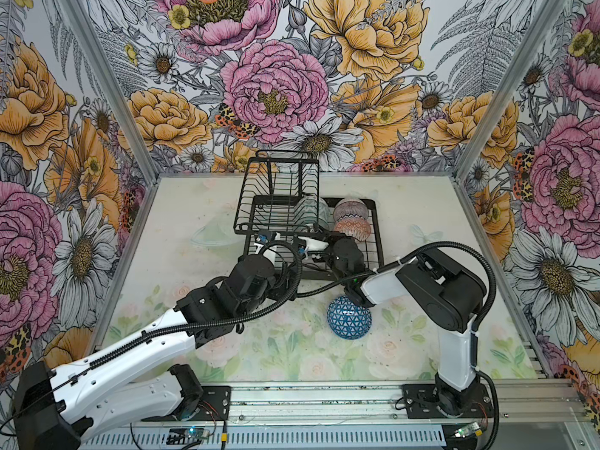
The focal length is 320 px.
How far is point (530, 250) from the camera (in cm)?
92.1
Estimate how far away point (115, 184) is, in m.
1.036
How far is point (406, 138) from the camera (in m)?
1.159
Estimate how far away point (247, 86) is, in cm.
100.1
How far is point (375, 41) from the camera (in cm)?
90.6
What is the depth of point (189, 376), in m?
0.684
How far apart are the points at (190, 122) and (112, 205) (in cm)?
36.5
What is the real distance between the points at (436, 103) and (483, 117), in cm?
17.9
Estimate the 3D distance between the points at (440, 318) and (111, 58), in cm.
105.7
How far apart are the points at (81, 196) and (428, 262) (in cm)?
86.5
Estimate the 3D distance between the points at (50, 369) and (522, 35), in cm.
126.9
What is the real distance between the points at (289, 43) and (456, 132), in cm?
66.1
